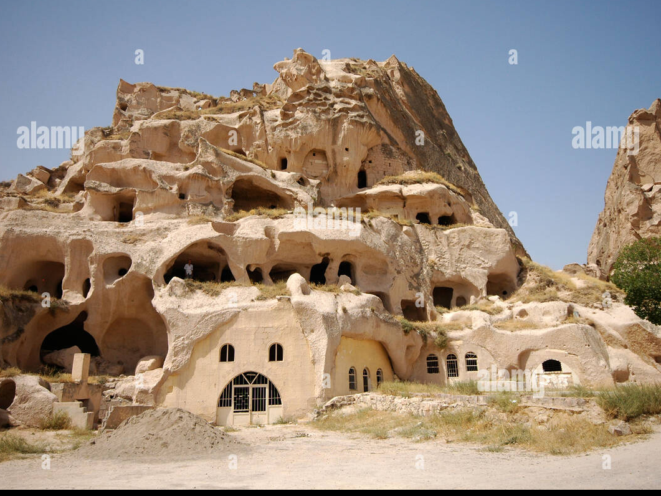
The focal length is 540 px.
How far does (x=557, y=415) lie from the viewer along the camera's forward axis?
50.1 feet

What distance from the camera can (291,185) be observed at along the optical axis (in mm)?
35676

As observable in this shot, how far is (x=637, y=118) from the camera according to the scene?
1807 inches

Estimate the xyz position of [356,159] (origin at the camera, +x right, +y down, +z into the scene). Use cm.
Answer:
(189, -640, 3946)

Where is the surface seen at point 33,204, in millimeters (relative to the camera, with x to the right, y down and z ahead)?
(-18380, -2688, 33605)

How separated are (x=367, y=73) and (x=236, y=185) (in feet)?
55.0

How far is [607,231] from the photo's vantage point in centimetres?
4672

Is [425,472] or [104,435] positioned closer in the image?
[425,472]

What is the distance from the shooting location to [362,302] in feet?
83.8

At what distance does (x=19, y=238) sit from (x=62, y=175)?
2048 cm

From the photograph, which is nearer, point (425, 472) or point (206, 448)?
point (425, 472)

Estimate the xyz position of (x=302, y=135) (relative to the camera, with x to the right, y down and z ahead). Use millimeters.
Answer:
(-1976, -7924, 38309)

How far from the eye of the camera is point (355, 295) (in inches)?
1020

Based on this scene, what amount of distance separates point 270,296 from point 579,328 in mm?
15015

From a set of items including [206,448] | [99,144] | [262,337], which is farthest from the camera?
[99,144]

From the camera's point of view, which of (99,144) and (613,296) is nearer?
(613,296)

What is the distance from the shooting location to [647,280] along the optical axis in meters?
23.0

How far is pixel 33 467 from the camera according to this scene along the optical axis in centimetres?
1241

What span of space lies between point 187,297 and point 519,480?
17879 mm

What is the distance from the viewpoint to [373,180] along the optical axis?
4121 cm

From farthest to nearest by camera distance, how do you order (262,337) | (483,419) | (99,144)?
(99,144), (262,337), (483,419)

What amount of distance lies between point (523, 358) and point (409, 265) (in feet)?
27.1

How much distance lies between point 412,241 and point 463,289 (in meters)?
4.74
